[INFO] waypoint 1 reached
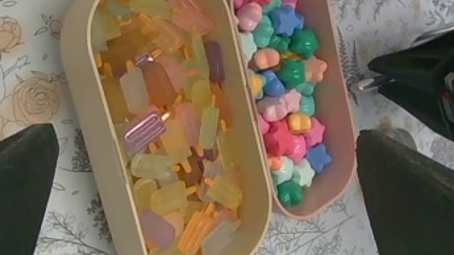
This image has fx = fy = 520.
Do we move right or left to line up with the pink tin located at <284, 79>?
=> right
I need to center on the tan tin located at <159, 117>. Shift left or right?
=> left
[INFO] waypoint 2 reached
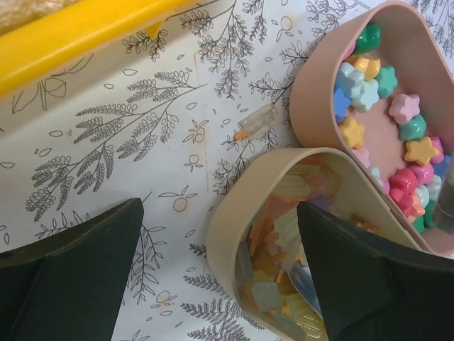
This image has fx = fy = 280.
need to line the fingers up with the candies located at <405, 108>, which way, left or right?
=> right
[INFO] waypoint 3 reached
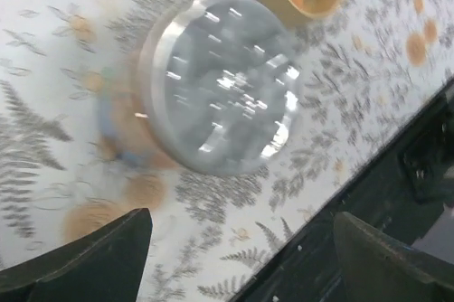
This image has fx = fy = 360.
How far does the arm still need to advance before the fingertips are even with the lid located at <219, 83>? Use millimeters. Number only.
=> 62
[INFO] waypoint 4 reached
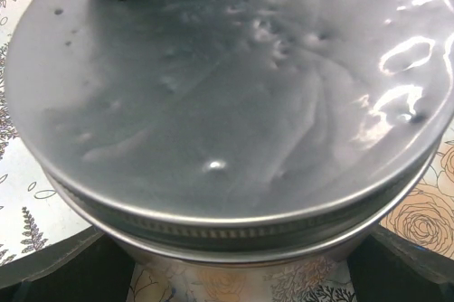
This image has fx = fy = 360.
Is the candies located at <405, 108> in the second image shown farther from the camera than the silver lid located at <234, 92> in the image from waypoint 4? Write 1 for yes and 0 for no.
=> 1
